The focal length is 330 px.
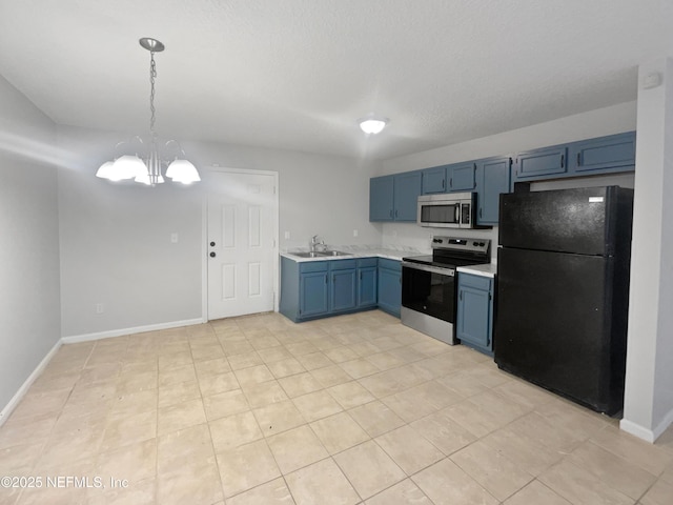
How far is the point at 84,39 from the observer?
1.88 meters

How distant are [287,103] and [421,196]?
2277mm

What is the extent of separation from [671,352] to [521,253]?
1154mm

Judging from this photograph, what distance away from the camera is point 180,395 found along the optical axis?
8.70 feet

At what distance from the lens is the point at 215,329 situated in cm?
416

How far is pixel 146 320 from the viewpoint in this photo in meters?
4.06

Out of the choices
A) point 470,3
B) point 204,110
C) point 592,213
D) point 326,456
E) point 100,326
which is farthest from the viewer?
point 100,326

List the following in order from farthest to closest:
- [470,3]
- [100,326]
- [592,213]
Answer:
[100,326] → [592,213] → [470,3]

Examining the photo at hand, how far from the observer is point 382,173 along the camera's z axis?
223 inches

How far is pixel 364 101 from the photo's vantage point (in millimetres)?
2820

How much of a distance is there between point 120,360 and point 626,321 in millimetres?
4385

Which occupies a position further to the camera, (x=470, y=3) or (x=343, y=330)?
(x=343, y=330)

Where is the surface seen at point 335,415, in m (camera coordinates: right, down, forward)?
(0.00, 1.17, 2.39)

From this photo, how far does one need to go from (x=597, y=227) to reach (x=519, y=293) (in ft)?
2.56

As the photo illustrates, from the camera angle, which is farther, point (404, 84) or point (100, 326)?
point (100, 326)

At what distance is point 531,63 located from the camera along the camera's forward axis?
84.7 inches

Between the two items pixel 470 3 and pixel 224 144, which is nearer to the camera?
pixel 470 3

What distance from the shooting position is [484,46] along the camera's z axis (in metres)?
1.95

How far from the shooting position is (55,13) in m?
1.65

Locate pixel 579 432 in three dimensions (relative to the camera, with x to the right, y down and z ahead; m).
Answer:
(1.62, 1.20, 2.22)

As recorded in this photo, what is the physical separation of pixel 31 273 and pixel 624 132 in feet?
16.9

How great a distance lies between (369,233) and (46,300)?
4191mm

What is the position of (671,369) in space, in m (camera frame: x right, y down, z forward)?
(2.36, 0.83, 2.35)
